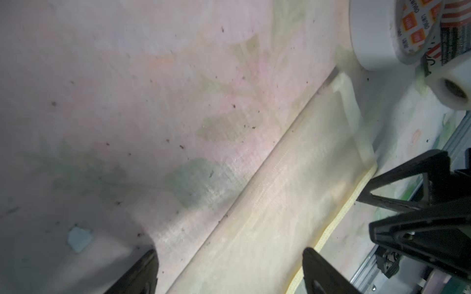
(1) Say whether the arm needs to shift left or right to align with the pouch at (280, 191).
Solution: right
(2) How much more forward travel do the fingers need to be level with the pouch at (280, 191)? In centimetres, please. A rough figure will do.
Solution: around 4 centimeters
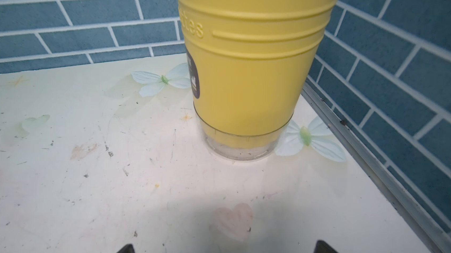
(3) Say whether the arm needs to shift left or right to align with the yellow pen bucket at (249, 65).
Solution: right
(4) How much more forward travel do the fingers need to be level with the yellow pen bucket at (249, 65)? In centimetres, please. A rough figure will do.
Solution: around 7 centimeters
